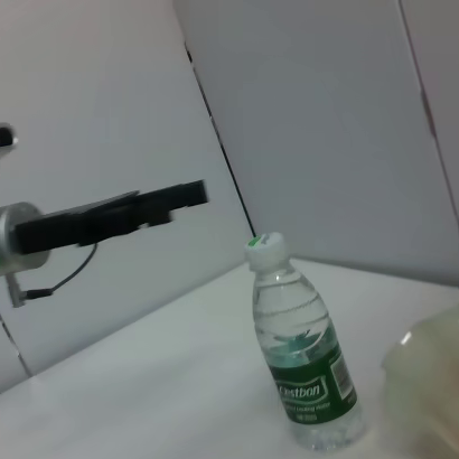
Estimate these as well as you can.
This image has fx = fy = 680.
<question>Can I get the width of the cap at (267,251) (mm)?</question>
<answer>31 mm</answer>
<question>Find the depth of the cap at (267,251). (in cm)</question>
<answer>49.5 cm</answer>
